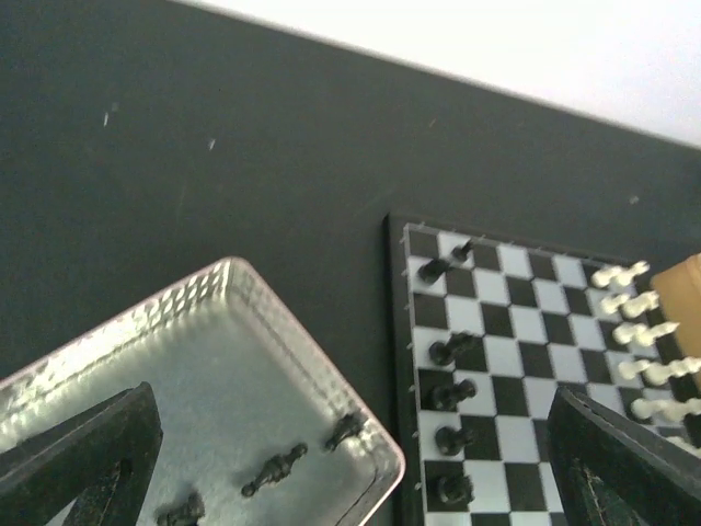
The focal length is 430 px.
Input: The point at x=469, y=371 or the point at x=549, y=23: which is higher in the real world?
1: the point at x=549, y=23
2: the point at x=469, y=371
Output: 1: the point at x=549, y=23
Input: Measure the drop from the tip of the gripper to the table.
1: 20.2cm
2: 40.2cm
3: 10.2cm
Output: 1: 20.2cm
